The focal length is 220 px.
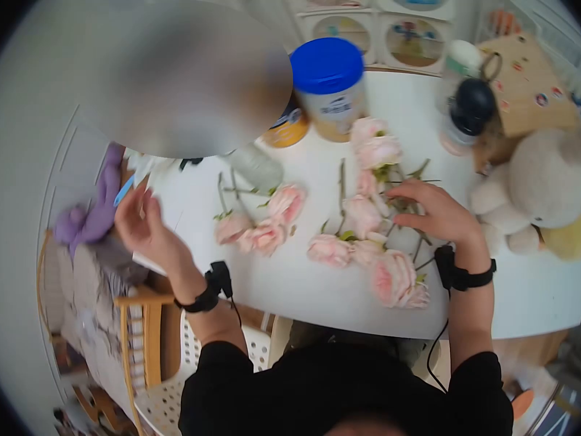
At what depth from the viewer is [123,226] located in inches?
8.83

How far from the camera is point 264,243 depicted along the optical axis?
41.2cm

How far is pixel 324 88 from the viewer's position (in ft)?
0.96

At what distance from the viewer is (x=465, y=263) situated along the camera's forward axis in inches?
8.96

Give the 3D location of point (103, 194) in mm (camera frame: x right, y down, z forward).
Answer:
(-2434, -316, 2127)

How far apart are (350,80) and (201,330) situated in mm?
468

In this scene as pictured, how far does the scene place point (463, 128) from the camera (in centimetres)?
27.7

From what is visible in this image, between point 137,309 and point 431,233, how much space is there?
5.042 ft

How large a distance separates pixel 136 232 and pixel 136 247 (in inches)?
0.89

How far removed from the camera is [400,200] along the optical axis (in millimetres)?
356

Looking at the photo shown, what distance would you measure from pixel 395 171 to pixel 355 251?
6.54 inches

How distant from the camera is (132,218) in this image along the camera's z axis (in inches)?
9.87

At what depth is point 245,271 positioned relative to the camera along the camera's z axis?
0.46m

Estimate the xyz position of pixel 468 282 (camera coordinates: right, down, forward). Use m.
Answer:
(0.248, 0.091, 0.229)

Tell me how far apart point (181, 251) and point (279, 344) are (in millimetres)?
482

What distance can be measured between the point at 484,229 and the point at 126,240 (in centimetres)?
52.5

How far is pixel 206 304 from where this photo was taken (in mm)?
317

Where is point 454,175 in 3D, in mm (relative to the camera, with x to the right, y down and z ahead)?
(311, -82, 336)
